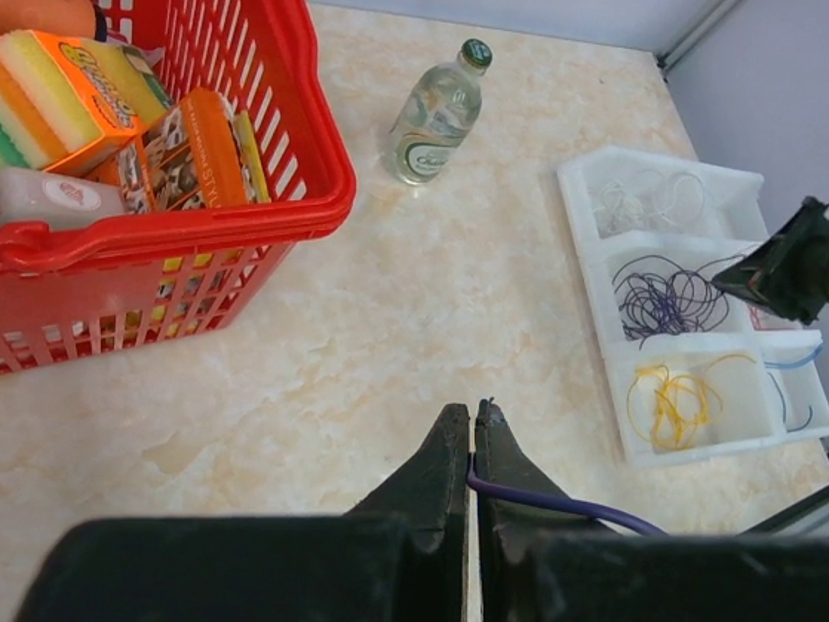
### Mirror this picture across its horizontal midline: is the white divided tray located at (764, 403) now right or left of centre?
right

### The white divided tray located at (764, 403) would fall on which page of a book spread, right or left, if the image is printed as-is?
right

